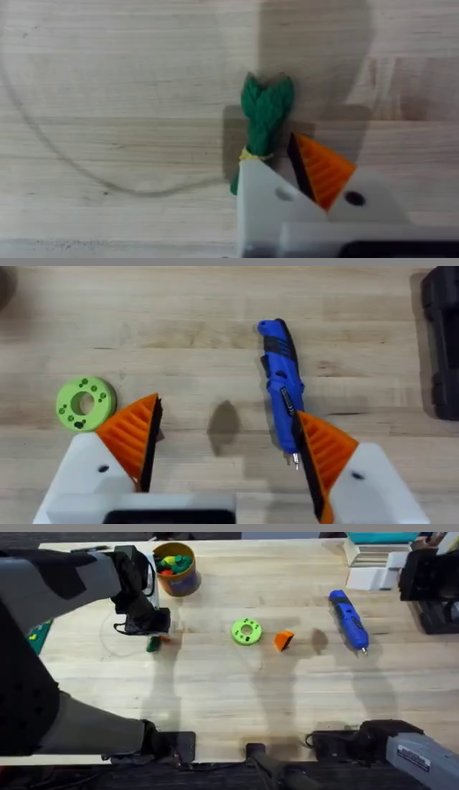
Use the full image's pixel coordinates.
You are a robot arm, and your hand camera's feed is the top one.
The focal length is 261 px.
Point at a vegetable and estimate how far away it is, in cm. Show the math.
Location: (263, 122)
Opposite edges: (265, 159), (268, 87)
Size in pixels = √((268 − 265)² + (159 − 87)²) = 72 px
True size ≈ 5.0 cm
Depth = focal length × true size / size in pixels = 261 × 5.0 / 72 = 18.1 cm
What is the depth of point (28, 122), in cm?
19.8
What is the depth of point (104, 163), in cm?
21.5
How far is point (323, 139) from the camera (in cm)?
20.0
